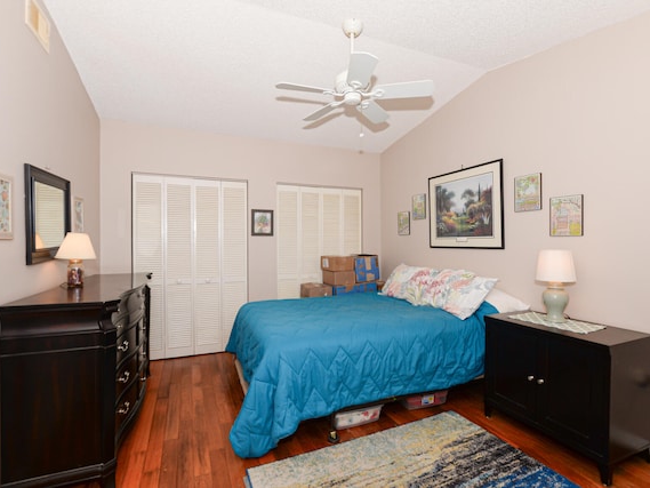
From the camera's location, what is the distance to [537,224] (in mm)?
2812

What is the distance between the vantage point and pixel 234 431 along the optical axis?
6.74 feet

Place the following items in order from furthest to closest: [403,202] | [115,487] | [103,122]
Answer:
[403,202] → [103,122] → [115,487]

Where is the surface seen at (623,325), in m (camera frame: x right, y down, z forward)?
(2.01, 0.55, 2.28)

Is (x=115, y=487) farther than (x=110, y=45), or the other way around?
(x=110, y=45)

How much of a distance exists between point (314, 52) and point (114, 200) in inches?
104

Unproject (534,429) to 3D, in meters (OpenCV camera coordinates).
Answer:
(1.44, 1.27, 2.32)

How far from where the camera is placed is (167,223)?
3.89 m

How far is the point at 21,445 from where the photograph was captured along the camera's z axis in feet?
5.49

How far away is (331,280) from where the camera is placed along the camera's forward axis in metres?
4.32

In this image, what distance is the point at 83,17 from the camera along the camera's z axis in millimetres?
2376

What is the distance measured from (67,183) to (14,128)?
852 millimetres

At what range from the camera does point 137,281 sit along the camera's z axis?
2757mm

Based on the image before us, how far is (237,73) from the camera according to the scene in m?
3.02

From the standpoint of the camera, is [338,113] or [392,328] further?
[338,113]

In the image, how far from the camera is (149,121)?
12.2 feet

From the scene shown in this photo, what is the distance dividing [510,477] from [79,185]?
3.85 m

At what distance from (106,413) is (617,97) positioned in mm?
3715

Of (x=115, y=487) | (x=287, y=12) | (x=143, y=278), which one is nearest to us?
(x=115, y=487)

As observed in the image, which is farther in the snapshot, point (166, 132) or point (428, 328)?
point (166, 132)

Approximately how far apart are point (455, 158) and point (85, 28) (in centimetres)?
343

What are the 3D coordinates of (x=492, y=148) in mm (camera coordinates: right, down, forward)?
(1592, -910, 3198)

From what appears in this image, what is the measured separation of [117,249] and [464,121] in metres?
3.95
